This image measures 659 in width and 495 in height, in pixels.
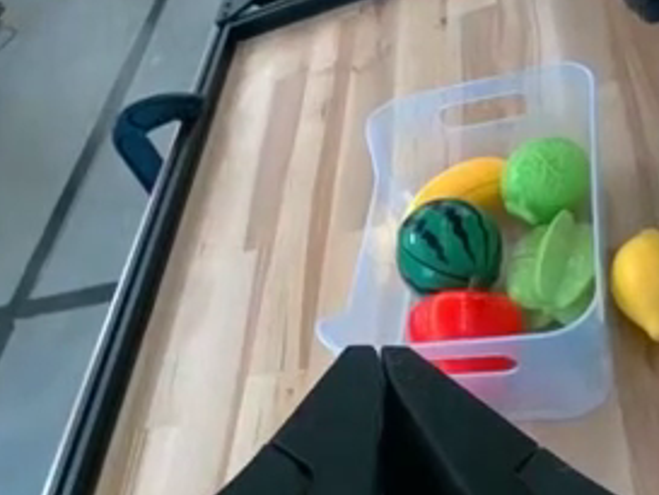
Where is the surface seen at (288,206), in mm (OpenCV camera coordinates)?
(-32, -31, 598)

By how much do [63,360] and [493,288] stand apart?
150.5 cm

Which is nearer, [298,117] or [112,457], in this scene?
[112,457]

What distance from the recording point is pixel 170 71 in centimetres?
257.2

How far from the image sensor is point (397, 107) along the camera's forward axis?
0.60m

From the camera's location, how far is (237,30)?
2.634ft

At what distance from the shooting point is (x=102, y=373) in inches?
20.99

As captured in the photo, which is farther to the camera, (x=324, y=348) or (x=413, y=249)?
(x=324, y=348)

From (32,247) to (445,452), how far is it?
2264mm

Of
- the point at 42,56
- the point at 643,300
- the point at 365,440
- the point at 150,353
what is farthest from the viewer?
the point at 42,56

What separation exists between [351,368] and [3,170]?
8.971ft

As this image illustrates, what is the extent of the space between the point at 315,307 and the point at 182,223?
0.17 metres

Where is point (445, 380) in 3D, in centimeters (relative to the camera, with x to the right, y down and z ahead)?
(1.4, 1.6, 9.3)

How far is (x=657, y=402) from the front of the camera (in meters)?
0.37

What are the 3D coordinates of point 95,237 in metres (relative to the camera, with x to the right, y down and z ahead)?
(-0.625, -0.025, 2.073)

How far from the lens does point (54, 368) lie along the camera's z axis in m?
1.75

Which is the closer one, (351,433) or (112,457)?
(351,433)

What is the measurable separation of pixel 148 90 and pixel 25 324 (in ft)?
3.14

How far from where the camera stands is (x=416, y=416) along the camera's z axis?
0.08 m

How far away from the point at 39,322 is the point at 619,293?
1747 mm

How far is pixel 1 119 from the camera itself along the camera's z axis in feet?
9.47

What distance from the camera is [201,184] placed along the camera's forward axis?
2.177 feet

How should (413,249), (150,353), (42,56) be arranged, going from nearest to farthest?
(413,249) < (150,353) < (42,56)
